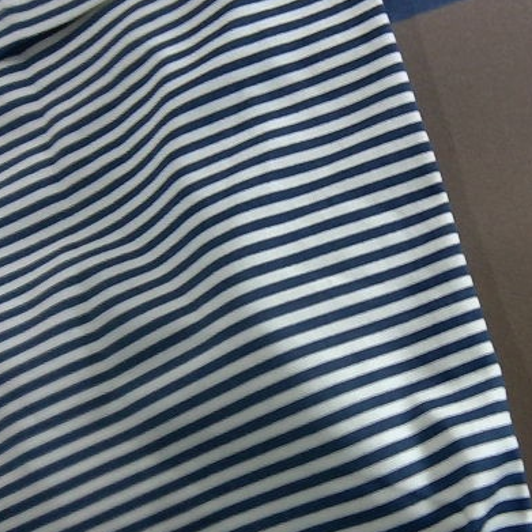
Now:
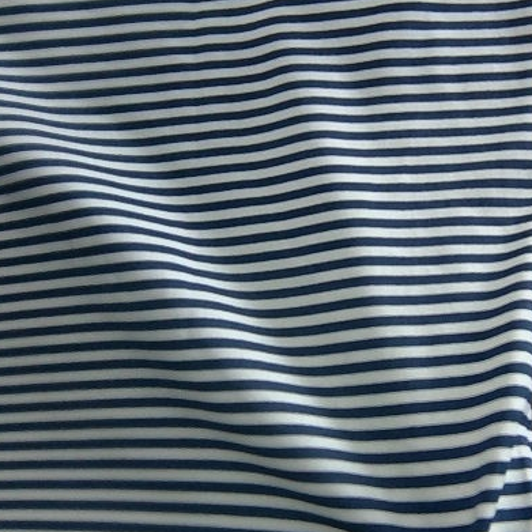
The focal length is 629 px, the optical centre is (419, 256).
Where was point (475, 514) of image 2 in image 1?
moved
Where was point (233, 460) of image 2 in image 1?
out of view
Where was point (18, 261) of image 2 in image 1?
out of view
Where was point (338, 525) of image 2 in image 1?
out of view
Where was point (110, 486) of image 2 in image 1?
out of view
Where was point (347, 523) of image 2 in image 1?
out of view
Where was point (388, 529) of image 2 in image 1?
out of view
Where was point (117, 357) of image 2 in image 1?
out of view
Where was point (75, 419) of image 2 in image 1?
out of view
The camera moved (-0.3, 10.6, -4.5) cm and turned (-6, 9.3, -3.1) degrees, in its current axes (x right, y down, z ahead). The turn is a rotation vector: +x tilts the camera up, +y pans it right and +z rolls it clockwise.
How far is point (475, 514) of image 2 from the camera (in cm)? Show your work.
In image 1: it moved, so can't triangulate
Depth ≈ 17.8 cm
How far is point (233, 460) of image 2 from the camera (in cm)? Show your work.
In image 1: out of view, so can't triangulate
Depth ≈ 18.8 cm
